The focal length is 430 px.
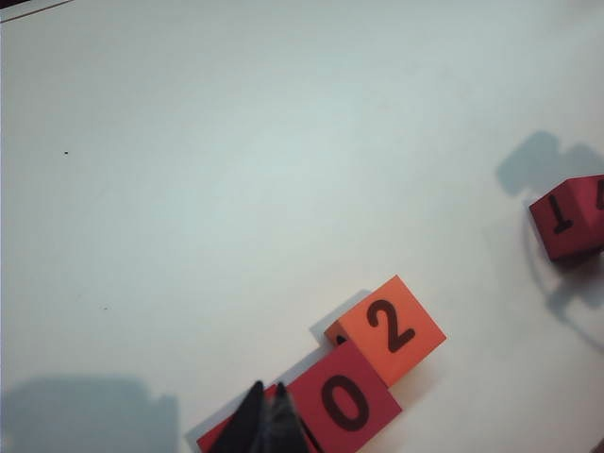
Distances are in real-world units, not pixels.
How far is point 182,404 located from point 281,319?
0.084 meters

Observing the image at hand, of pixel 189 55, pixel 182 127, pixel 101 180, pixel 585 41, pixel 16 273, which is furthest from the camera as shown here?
pixel 585 41

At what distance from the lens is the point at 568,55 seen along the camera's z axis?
45.5 cm

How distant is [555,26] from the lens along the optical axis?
0.470 metres

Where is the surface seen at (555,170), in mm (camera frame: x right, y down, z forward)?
(223, -52, 392)

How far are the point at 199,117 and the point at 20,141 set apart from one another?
13.9cm

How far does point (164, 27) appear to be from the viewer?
0.399m

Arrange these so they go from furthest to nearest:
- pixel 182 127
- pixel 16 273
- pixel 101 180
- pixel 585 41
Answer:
1. pixel 585 41
2. pixel 182 127
3. pixel 101 180
4. pixel 16 273

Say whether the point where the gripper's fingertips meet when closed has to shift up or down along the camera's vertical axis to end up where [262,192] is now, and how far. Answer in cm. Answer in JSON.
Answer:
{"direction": "up", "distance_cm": 6.7}

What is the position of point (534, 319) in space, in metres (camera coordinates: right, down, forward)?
(0.174, 0.071, 0.334)

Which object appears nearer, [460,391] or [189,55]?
[460,391]

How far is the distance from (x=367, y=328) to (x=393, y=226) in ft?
0.364

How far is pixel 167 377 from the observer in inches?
11.27

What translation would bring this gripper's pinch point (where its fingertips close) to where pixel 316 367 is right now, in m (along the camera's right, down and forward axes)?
(0.013, 0.044, 0.156)

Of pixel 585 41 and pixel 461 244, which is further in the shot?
pixel 585 41

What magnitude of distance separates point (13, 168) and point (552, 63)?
1.665 ft

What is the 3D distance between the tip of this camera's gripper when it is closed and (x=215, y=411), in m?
0.211

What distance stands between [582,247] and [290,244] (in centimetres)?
22.3

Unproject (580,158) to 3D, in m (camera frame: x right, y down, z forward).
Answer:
(0.253, -0.065, 0.402)

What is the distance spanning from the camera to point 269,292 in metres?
0.316

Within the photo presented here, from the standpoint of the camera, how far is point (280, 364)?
0.297 meters

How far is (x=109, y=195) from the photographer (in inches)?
12.96

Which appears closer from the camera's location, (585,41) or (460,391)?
(460,391)

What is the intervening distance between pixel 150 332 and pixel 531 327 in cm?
28.2

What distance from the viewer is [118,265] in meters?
0.310

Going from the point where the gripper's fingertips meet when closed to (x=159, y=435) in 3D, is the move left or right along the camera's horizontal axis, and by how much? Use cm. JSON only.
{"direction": "left", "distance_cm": 8.6}

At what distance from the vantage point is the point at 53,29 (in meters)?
0.382
